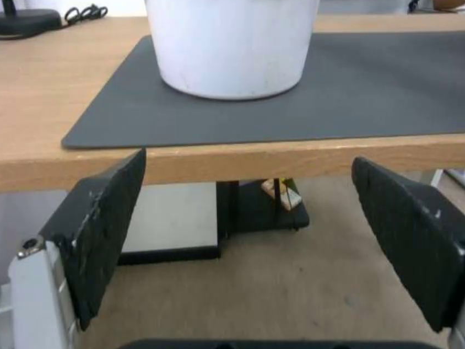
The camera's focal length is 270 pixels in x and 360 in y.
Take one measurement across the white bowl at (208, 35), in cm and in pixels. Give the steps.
Real span ≈ 18.7 cm
Opposite edges: (152, 35), (310, 35)
Apparent span = 310 - 152 = 158 px
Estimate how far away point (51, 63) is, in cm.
44.0
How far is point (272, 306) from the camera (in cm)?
103.5
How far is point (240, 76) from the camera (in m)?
0.303
